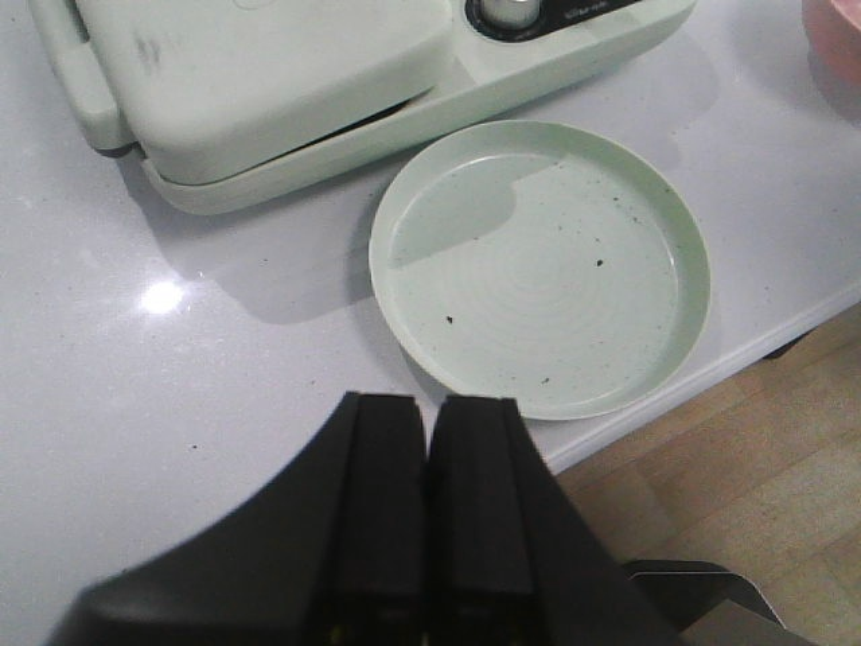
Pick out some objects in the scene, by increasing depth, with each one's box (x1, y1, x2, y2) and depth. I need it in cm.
1. black object: [50, 393, 681, 646], 7.7 cm
2. white electric appliance: [30, 0, 696, 214], 30.0 cm
3. pale green plate: [370, 121, 710, 420], 37.2 cm

